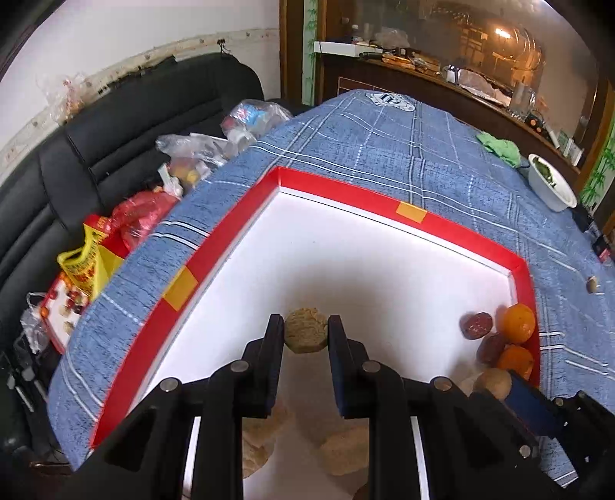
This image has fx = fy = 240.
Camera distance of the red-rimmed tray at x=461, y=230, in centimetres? 16.5 cm
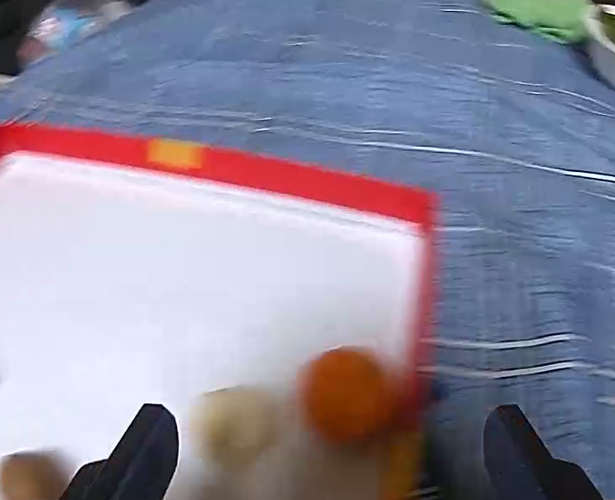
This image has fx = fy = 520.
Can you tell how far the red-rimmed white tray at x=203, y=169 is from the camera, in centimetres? 25.1 cm
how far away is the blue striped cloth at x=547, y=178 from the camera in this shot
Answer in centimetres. 28.0 cm
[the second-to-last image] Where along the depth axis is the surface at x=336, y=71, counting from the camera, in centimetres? 76.3 cm
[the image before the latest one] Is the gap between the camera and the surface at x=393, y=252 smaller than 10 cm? no
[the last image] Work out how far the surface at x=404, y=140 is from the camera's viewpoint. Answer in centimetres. 30.3 cm
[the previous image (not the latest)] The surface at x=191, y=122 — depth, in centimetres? 73.7 cm
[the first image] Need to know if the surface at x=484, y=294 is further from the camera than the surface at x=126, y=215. no
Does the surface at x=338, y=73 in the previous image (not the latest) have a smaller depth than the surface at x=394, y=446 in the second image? no
